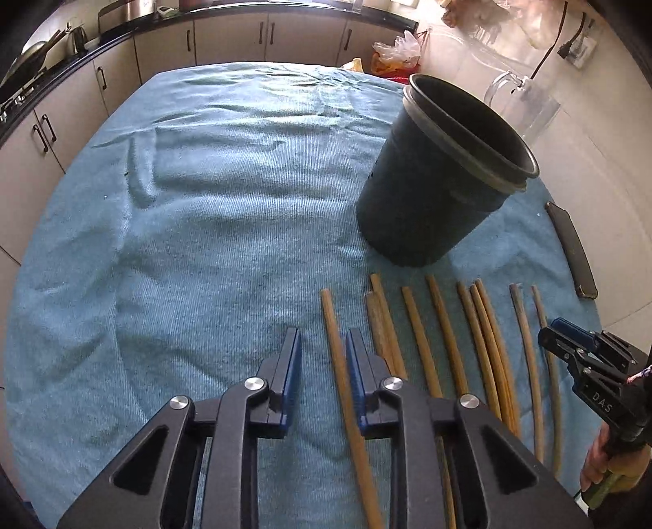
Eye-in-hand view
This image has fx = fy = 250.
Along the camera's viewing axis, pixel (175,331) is 116 mm out.
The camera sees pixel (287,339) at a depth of 109 mm.
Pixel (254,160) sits 181 mm from the camera.
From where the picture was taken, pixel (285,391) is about 75 mm away.
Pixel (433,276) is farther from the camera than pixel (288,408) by 90 mm.
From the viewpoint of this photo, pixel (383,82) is 324 mm away.
